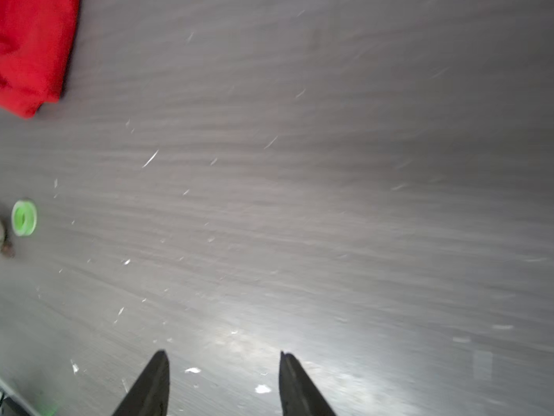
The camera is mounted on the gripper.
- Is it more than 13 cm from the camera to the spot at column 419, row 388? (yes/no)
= yes
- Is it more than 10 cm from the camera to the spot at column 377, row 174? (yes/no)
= yes
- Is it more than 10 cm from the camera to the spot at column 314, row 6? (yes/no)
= yes
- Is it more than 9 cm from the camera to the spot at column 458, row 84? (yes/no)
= yes
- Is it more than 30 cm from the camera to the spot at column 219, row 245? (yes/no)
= no
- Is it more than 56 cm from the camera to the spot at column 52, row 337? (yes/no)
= no
